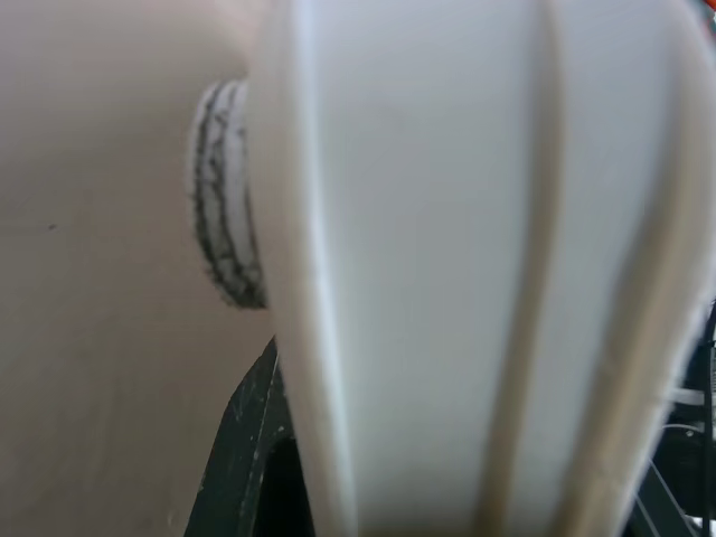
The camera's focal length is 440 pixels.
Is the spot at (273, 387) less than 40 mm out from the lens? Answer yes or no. No
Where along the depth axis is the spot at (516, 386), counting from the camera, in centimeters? 6.7 cm
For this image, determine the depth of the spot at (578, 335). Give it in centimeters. 6.9 cm
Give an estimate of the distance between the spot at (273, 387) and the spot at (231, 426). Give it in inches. 0.3 in
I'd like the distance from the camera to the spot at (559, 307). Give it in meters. 0.068 m
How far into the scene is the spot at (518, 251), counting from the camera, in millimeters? 67 mm
